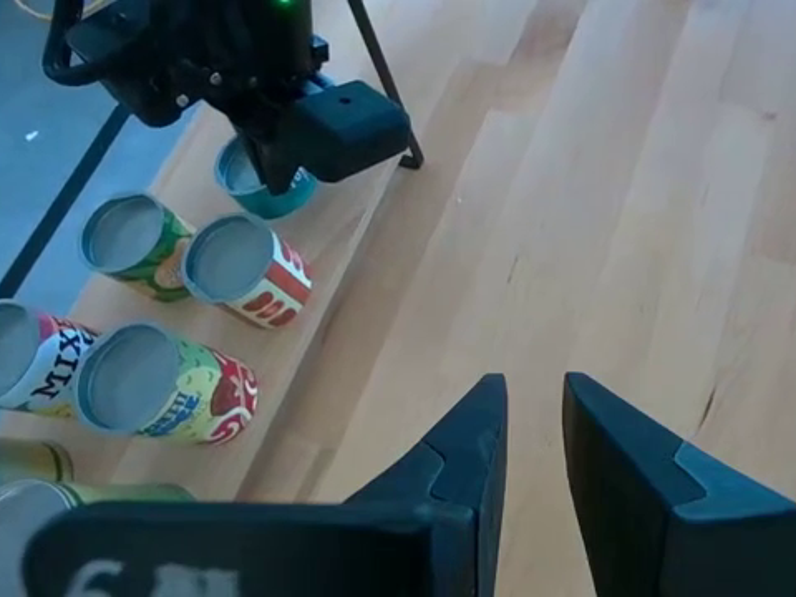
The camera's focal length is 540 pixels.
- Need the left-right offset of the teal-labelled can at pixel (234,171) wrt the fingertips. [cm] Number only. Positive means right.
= -18.6
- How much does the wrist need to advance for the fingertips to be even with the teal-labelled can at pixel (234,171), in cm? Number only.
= 29.3
